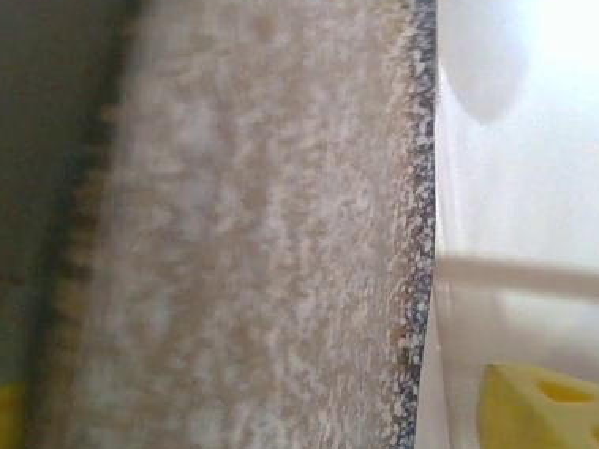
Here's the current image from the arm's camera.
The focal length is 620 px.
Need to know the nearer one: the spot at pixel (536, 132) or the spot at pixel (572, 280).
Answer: the spot at pixel (536, 132)
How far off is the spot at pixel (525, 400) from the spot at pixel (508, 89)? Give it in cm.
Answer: about 25.7 centimeters
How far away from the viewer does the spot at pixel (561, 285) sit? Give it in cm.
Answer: about 39.8 centimeters
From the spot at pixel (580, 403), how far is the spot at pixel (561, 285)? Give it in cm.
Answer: about 34.3 centimeters
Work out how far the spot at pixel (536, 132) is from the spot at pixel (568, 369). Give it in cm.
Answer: about 21.0 centimeters
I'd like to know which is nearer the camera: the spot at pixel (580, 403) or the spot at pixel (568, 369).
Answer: the spot at pixel (580, 403)
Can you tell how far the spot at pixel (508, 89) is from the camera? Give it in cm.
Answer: about 31.0 centimeters
